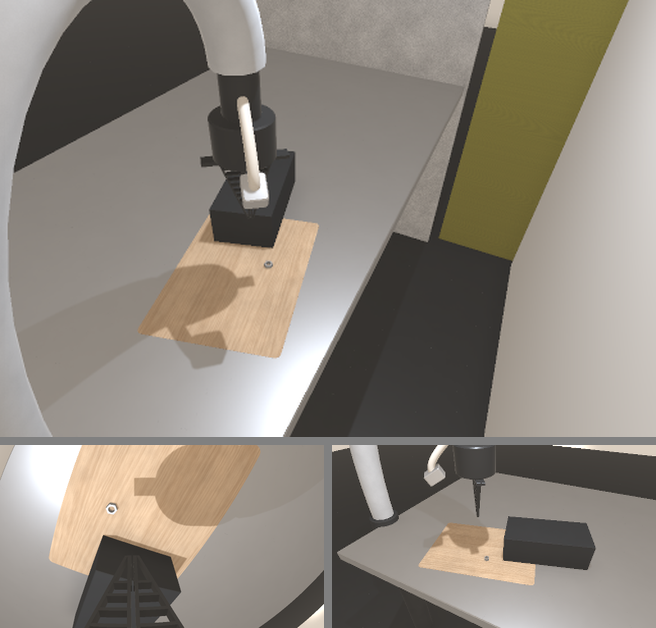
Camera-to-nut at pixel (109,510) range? Somewhere near 22.4cm.
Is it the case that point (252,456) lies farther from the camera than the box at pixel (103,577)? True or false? True.
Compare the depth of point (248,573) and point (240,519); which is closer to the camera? Point (240,519), it seems.
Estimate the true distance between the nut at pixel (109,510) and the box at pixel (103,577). It comes to 8.6cm.
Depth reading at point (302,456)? Point (302,456) sits about 22.8cm away.
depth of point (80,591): I'd say 30.1cm.
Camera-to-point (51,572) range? That's 26.8cm.
